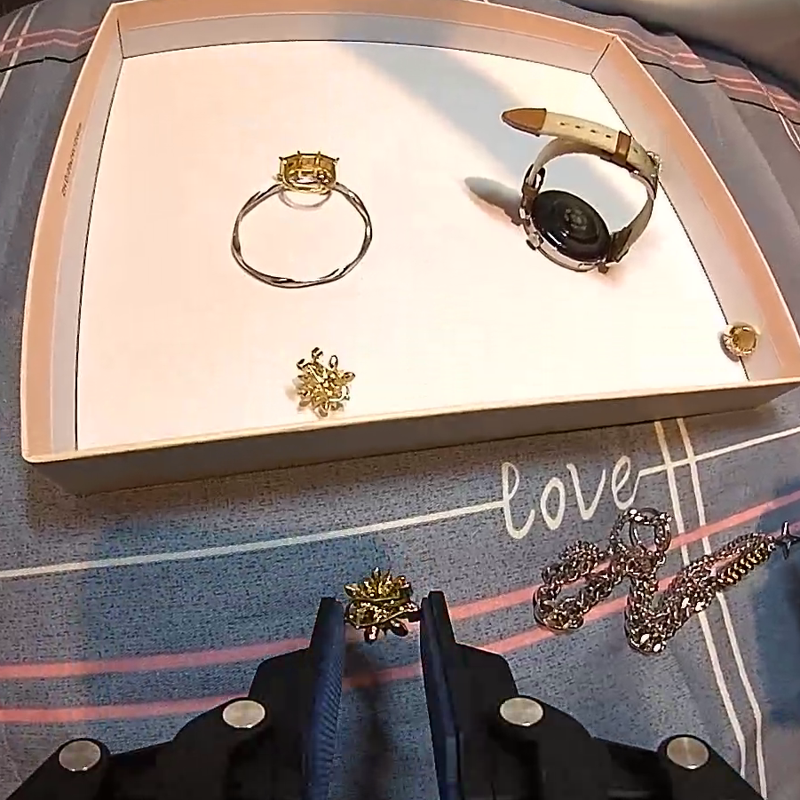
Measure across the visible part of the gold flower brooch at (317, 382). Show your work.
Actual size ≈ 1.8 cm
Edges: (296, 371), (349, 398)
Size in pixels = sqrt((349 - 296)^2 + (398 - 371)^2) = 59 px
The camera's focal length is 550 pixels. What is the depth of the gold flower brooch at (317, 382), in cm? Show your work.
Distance from the camera = focal length * actual size / size in pixels = 550 * 1.8 / 59 = 16.8 cm
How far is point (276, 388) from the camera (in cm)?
17.0
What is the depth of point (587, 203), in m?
0.21
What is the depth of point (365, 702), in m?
0.15
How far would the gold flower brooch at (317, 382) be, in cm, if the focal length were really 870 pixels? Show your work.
Distance from the camera = focal length * actual size / size in pixels = 870 * 1.8 / 59 = 26.5 cm
